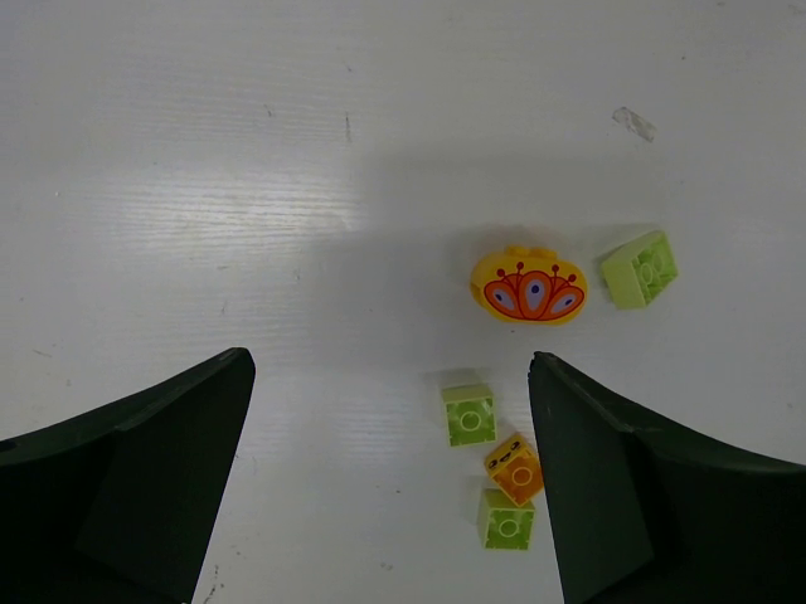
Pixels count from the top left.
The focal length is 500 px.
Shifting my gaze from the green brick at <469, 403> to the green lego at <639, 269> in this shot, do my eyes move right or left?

Right

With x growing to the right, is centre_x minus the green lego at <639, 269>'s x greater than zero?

No

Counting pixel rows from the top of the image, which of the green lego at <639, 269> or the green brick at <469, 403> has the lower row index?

The green lego

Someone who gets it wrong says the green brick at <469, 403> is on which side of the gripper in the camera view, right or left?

Left

